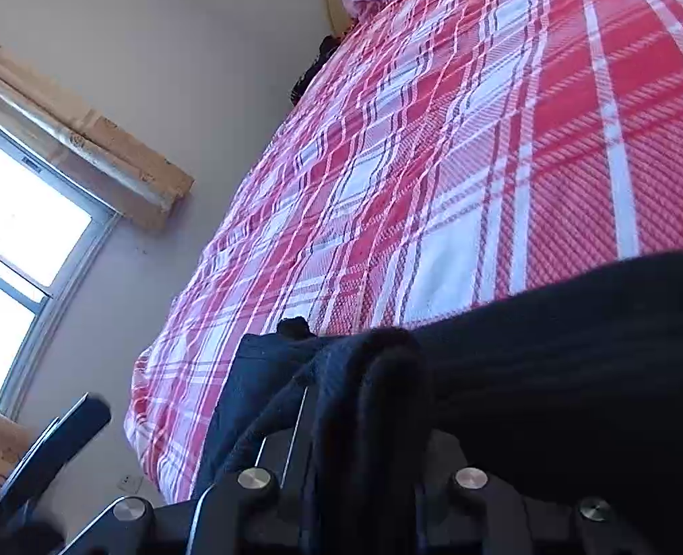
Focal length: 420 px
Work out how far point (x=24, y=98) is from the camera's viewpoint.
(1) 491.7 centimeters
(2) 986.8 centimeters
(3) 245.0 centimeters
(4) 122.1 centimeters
4
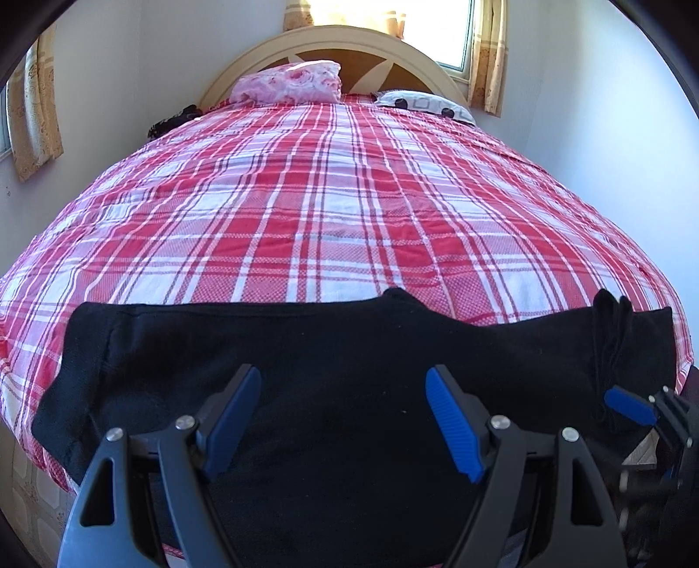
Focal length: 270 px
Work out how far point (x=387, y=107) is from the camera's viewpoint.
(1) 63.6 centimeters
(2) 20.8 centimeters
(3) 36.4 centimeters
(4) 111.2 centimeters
4
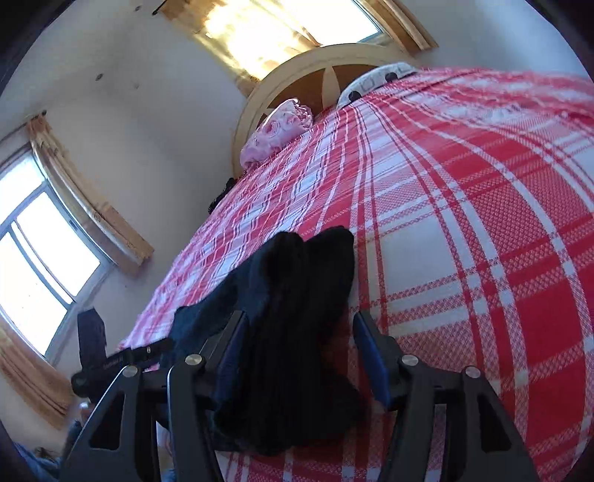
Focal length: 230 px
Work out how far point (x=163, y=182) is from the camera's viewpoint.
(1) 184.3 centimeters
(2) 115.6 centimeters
1
